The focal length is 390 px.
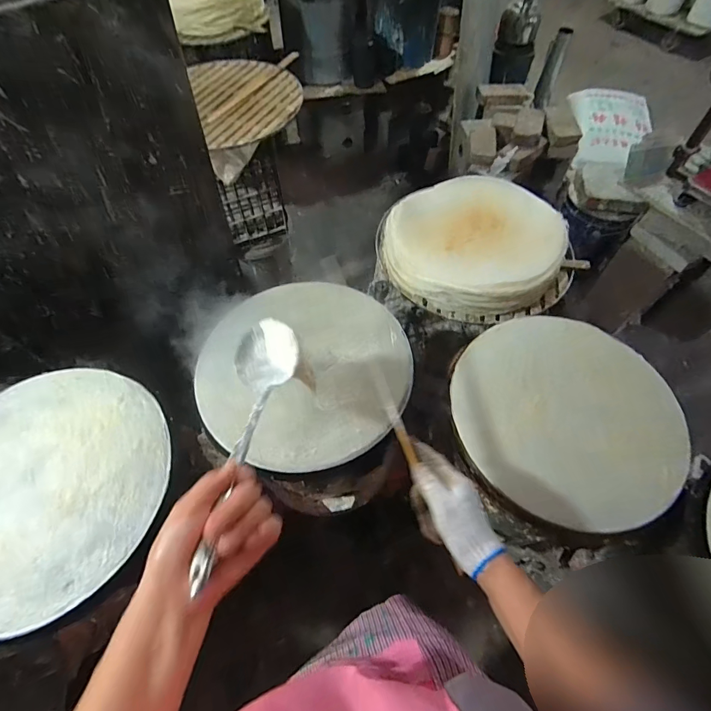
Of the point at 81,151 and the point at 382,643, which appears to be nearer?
the point at 382,643

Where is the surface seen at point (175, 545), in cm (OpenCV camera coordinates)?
(-15.0, 15.7, 32.7)

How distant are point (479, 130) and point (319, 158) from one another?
1.01 meters

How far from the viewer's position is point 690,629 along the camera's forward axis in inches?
28.98

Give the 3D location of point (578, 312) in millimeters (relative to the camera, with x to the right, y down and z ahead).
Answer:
(1074, -206, 1901)

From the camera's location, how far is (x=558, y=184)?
2087mm

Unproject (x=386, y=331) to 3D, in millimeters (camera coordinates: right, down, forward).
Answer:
(59, -46, 752)

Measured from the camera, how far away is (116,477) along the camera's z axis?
60.5 centimetres

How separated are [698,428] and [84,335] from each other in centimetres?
251.2

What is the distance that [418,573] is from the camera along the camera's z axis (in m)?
1.32

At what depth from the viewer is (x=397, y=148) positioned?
103.43 inches

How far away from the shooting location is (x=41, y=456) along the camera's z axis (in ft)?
2.01

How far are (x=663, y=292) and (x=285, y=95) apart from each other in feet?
5.40

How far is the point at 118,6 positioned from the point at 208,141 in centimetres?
42.3

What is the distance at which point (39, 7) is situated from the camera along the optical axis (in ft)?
2.03

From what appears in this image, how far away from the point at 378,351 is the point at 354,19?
79.38 inches

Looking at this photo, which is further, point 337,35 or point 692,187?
point 337,35

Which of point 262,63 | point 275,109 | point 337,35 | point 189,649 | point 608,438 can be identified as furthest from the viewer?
point 337,35

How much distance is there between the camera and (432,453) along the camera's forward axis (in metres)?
0.51

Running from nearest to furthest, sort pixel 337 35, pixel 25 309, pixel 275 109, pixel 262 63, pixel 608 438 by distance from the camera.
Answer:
pixel 608 438 → pixel 25 309 → pixel 275 109 → pixel 262 63 → pixel 337 35

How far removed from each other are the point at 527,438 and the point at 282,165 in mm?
2256

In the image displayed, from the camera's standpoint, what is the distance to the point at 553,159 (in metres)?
1.91

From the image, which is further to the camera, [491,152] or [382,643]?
[491,152]
